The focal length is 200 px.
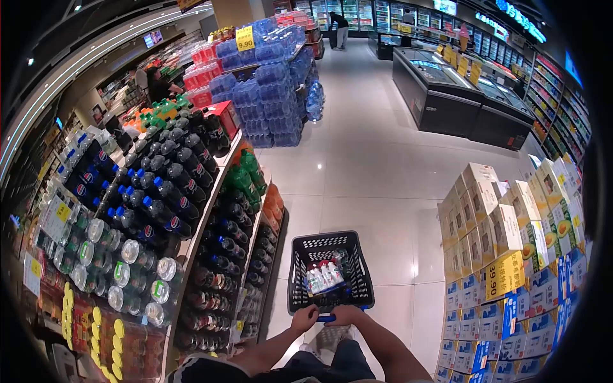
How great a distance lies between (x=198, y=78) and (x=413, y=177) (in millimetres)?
2589

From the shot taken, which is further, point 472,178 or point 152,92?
point 152,92

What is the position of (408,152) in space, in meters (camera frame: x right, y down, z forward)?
(1.232, -0.415, 1.913)

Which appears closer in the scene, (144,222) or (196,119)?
(144,222)

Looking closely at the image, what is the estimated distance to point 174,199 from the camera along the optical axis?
60.3cm

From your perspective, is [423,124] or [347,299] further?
[423,124]

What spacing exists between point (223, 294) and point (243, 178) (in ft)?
2.020

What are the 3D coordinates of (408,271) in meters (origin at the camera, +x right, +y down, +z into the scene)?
(0.834, 0.616, 1.220)

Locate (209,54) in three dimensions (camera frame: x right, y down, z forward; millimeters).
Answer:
(-1031, -1574, 1710)

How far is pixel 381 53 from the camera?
3.812 metres

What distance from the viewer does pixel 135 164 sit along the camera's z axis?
0.615 metres

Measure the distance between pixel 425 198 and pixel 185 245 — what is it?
1.871 metres

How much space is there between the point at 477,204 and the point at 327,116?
209.1 centimetres

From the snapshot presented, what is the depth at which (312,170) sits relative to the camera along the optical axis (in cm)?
194.9

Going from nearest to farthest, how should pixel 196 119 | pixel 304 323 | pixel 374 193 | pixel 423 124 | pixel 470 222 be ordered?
1. pixel 304 323
2. pixel 196 119
3. pixel 470 222
4. pixel 374 193
5. pixel 423 124

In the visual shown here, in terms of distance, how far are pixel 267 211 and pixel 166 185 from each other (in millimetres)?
813

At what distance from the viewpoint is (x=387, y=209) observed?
159.7 cm

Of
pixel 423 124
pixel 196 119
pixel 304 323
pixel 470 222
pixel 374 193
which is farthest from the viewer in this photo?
pixel 423 124

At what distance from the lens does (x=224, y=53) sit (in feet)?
5.550

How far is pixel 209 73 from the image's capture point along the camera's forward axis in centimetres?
175.8

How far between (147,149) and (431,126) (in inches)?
107.09

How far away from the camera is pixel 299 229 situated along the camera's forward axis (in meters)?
1.583

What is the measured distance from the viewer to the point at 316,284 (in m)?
1.008
